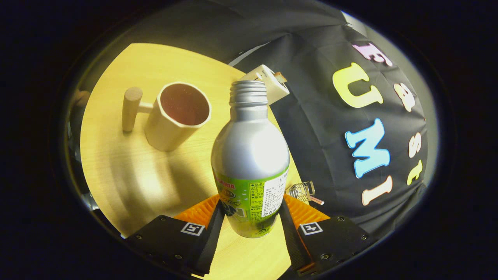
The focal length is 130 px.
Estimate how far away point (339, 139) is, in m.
0.598
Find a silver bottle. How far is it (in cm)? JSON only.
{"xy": [249, 154], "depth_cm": 7.7}
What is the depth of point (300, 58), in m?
0.609
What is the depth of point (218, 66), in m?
0.583
